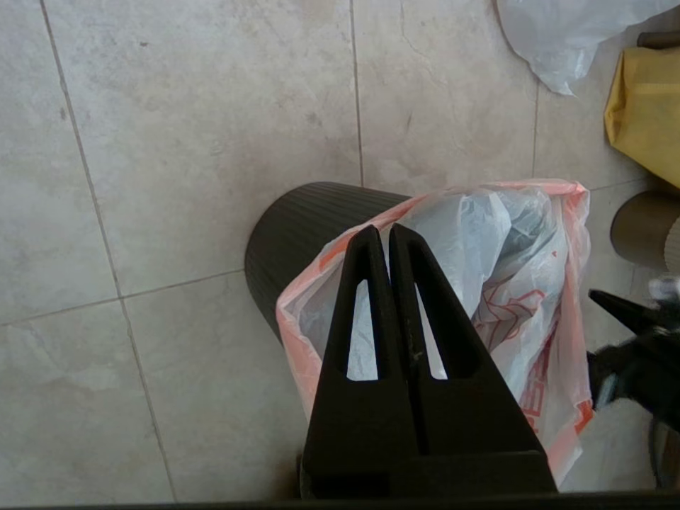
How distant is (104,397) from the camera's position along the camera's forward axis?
0.523 m

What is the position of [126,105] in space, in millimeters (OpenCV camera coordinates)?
(-212, -147, 456)

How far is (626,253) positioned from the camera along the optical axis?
2.800ft

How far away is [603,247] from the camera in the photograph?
85.0cm

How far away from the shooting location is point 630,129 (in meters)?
0.716

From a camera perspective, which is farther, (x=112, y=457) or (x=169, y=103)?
(x=112, y=457)

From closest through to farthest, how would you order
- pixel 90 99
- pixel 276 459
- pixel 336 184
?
1. pixel 90 99
2. pixel 336 184
3. pixel 276 459

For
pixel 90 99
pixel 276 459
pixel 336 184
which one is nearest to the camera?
pixel 90 99

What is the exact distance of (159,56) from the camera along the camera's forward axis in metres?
0.456

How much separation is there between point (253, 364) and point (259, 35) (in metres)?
0.390

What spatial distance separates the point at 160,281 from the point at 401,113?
356 millimetres

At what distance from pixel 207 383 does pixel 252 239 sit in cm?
19.3

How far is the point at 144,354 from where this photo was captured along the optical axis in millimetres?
530

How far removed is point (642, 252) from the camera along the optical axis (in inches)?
32.20

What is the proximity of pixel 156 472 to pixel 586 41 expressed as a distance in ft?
2.535

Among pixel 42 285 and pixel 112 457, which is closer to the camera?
pixel 42 285

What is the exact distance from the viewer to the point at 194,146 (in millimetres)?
493

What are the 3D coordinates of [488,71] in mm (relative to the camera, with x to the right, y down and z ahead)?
(202, -250, 626)

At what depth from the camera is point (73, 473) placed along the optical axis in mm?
531

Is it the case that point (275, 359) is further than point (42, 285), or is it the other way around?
point (275, 359)

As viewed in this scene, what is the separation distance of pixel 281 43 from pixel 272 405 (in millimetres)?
453

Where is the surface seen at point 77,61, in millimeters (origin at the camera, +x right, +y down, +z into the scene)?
(-245, -180, 430)

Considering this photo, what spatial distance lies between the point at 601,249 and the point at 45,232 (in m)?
0.875
